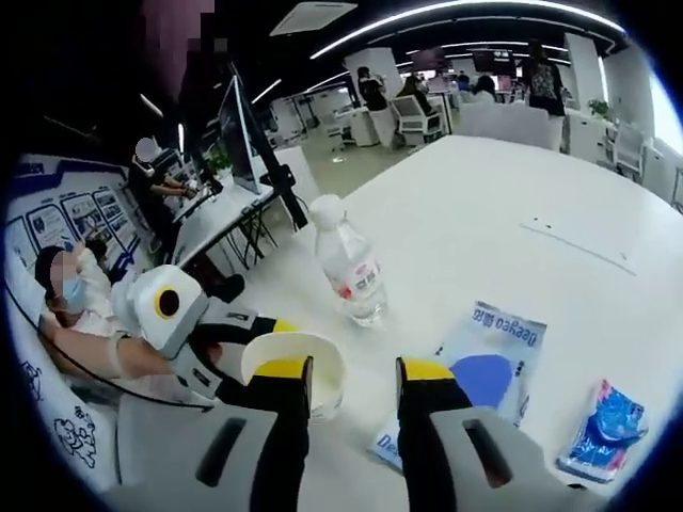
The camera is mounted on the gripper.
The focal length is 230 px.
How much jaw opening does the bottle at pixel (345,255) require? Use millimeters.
About 54 millimeters
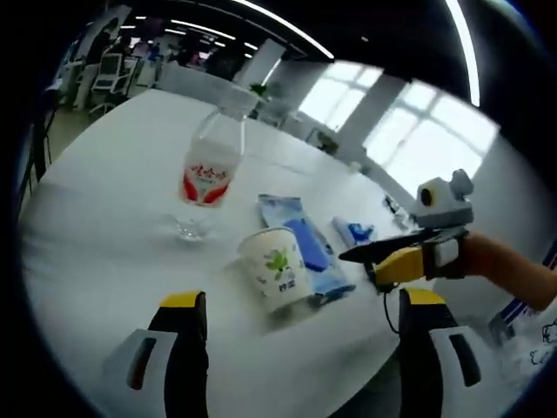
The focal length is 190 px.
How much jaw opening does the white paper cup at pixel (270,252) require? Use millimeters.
About 62 millimeters
